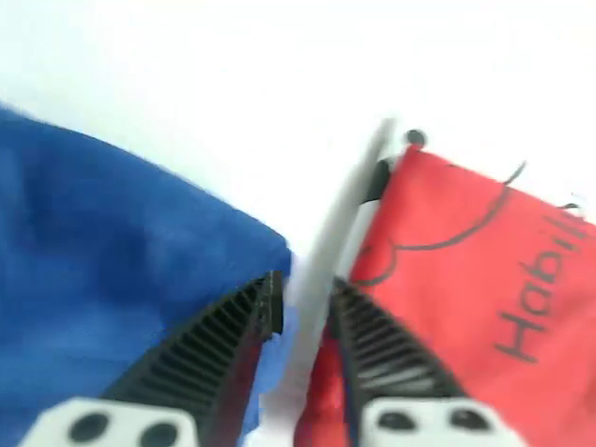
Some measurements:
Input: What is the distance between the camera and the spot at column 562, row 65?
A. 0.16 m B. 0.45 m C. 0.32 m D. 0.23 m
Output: D
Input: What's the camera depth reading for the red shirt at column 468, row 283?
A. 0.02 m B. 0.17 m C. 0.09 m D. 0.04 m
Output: B
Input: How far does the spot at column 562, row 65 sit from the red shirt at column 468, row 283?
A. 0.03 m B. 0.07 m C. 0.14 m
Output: C
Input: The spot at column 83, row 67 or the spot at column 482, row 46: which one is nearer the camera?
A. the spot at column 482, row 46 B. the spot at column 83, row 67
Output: B
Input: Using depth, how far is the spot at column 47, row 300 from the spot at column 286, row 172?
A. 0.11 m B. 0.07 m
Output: A
